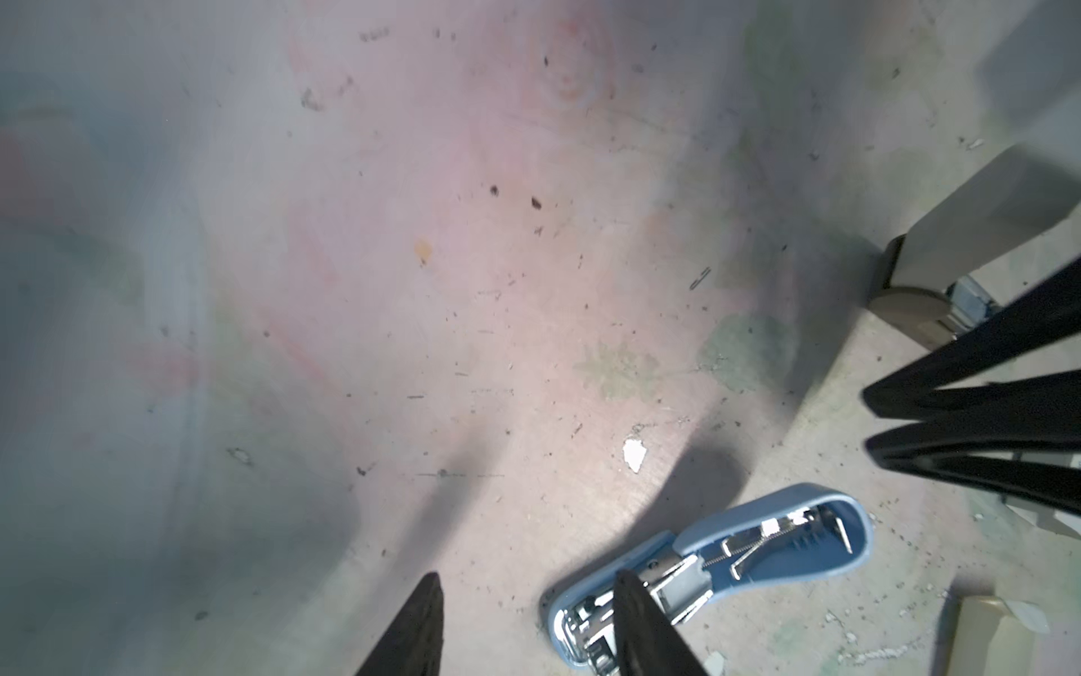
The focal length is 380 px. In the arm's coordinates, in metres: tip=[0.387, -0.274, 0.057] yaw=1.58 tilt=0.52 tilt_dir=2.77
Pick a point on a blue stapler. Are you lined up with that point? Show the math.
Blue stapler: at (797, 536)
Spot straight below the gripper: (496, 520)
Error right in the image: about 0.108 m
Error up in the image: about -0.006 m
Image right, in the arm's axes = (cos(yaw), sin(yaw)) = (cos(1.58), sin(1.58)) = (-0.009, 1.000)
Image up, in the arm's axes = (-sin(yaw), cos(yaw)) = (-1.000, -0.009)
Move = error right * image right + error up * image up = 0.108 * (-0.009, 1.000) + (-0.006) * (-1.000, -0.009) = (0.005, 0.108) m
Target = tip + move = (0.387, -0.274) + (0.005, 0.108) = (0.392, -0.166) m
Distance to move = sqrt(0.005^2 + 0.108^2) = 0.108 m
Lined up (within 0.02 m)? 0.108 >= 0.02, so no
